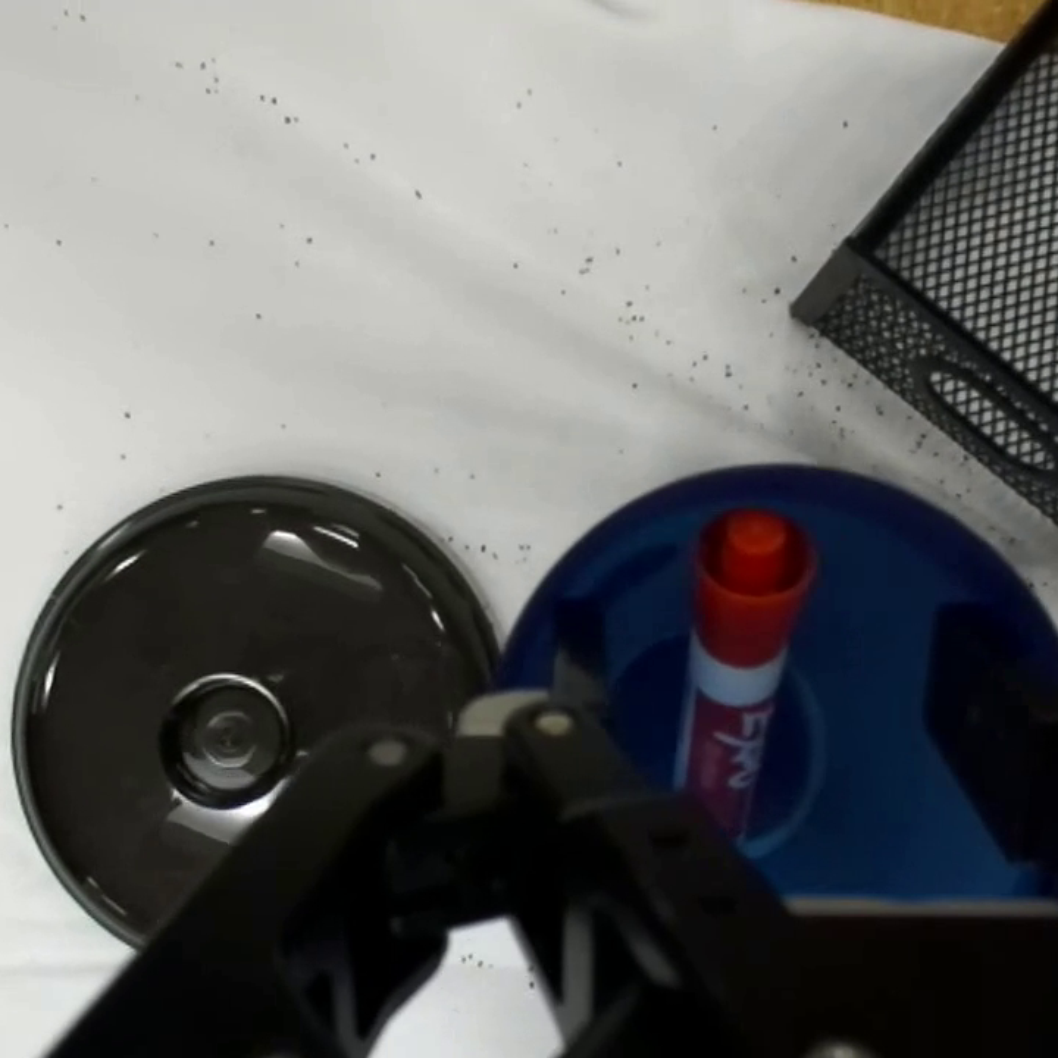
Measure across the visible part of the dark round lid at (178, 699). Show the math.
Actual span ≈ 11.5 cm
Opposite edges: (24, 806), (419, 533)
Apparent span = √((419 - 24)² + (806 - 533)²) = 480 px
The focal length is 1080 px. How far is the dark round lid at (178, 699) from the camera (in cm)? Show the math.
Depth = focal length · actual span / apparent span = 1080 · 11.5 / 480 = 25.9 cm
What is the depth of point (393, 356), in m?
0.27
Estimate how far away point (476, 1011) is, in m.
0.26
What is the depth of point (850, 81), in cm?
27.0
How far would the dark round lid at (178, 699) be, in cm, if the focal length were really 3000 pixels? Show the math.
Depth = focal length · actual span / apparent span = 3000 · 11.5 / 480 = 71.9 cm
